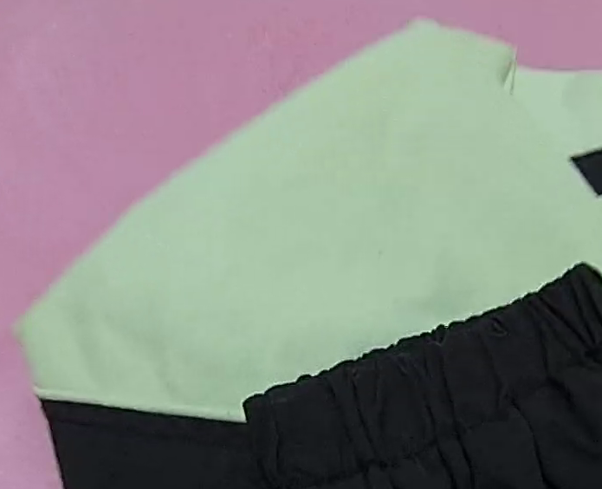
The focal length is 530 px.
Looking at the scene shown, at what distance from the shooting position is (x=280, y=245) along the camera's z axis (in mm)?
172

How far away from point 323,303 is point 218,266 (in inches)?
1.41

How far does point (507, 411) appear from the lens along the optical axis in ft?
0.383

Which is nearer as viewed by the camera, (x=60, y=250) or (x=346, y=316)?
(x=346, y=316)

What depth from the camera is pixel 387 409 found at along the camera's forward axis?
0.121m

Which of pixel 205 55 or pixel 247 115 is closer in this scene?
pixel 247 115

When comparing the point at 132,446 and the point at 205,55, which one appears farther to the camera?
the point at 205,55

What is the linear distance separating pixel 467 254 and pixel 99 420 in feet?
0.407

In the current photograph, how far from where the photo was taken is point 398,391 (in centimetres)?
12.3

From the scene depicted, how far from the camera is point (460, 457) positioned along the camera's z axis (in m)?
0.112

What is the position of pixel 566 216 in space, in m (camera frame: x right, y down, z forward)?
(0.094, -0.014, 0.175)

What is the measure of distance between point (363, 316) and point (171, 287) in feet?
0.197

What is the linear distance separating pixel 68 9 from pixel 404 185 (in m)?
0.357

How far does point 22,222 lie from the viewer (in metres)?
0.223

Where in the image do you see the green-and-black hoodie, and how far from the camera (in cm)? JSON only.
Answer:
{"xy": [365, 198], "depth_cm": 18.2}

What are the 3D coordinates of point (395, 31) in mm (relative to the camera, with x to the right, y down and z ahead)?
(52, -133, 303)

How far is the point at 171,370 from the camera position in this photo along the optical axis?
147 mm

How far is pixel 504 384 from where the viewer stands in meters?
0.120
